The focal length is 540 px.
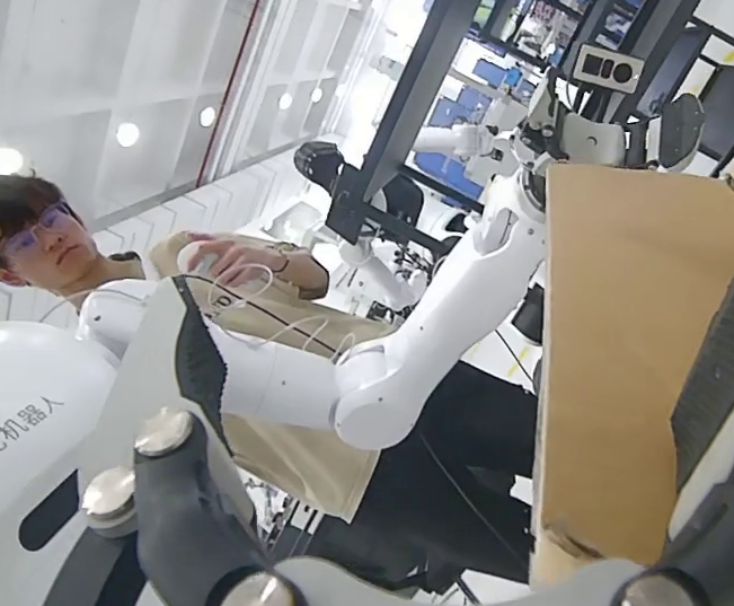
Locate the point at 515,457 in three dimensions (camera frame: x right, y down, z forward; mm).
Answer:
(252, 298, 993)

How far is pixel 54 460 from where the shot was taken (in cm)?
40.5

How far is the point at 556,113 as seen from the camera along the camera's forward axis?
0.42 m

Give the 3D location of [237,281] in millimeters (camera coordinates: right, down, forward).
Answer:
(-244, -20, 1054)

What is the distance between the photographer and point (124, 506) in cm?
8.7

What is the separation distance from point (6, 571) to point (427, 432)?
700 millimetres

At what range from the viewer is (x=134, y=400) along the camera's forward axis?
0.335 feet

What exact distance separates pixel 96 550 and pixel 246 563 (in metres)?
0.03

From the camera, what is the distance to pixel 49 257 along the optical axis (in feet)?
3.84

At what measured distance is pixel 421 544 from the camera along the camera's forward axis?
101.6 centimetres

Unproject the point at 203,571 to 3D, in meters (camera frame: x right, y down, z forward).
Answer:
(-0.019, 0.032, 0.073)

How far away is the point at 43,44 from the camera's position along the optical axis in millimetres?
4179

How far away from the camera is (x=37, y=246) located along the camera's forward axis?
1.16 meters

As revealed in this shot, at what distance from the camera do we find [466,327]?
25.47 inches
